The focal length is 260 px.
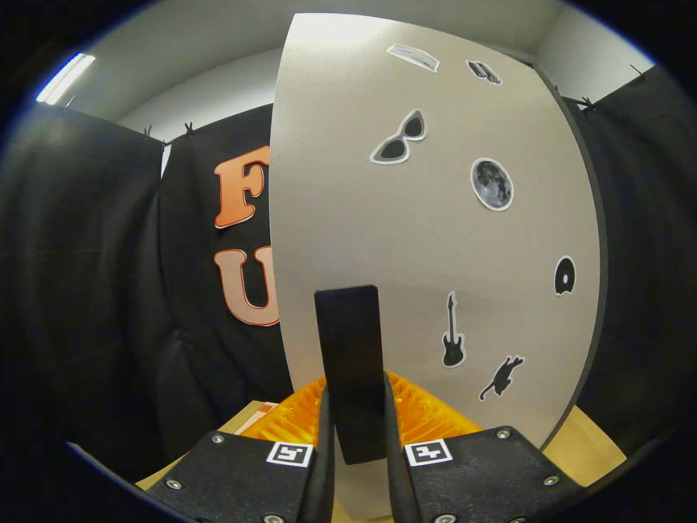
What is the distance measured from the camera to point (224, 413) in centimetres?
80.6

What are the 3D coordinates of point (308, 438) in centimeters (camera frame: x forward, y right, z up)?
(7.9, -1.7, -7.9)

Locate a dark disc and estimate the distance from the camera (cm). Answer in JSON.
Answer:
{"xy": [565, 276], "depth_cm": 18.6}

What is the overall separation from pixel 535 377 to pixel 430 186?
9.14 inches

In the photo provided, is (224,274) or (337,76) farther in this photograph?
(224,274)

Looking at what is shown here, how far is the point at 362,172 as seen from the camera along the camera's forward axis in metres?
0.175

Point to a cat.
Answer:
(501, 376)

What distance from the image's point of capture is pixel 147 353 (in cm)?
73.8

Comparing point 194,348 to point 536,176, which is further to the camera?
point 194,348

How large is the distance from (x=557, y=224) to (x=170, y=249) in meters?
1.145

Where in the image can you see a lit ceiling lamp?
(66, 78)

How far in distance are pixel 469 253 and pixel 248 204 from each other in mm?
797

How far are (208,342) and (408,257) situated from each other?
0.952 meters

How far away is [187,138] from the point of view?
0.900m

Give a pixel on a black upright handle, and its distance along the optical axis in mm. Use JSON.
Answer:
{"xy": [351, 360], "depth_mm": 133}

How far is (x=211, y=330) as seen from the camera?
854 millimetres

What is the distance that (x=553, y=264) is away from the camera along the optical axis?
187 mm

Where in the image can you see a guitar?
[450,339]

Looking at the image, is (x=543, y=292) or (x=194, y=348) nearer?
(x=543, y=292)

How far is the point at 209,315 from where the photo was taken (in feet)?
2.812

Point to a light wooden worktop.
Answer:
[584,448]

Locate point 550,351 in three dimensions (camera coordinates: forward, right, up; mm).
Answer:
(188, 197, -101)

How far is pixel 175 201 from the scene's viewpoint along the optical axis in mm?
890
